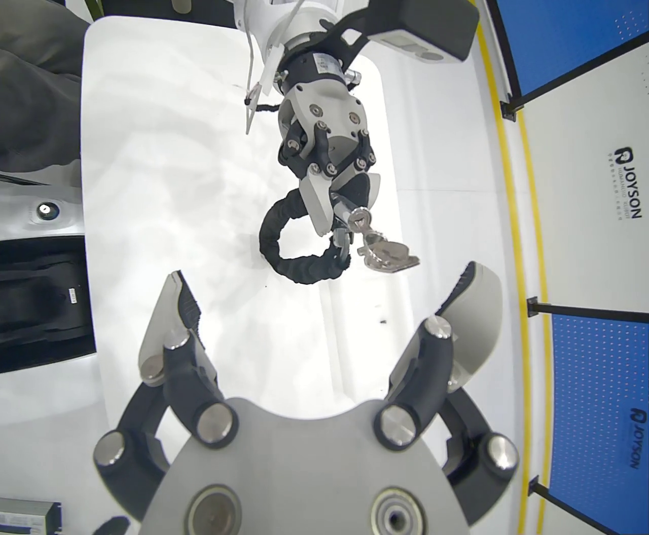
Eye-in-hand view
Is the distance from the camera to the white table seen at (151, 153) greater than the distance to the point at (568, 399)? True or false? False.
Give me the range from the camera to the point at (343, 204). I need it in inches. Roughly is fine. Approximately 7 inches.
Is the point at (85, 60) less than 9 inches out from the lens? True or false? False.
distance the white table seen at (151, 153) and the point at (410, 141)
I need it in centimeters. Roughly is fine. Approximately 136 centimeters.
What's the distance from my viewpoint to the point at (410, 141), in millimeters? Approximately 1355 millimeters.
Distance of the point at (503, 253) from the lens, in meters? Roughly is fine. Approximately 1.64 meters.
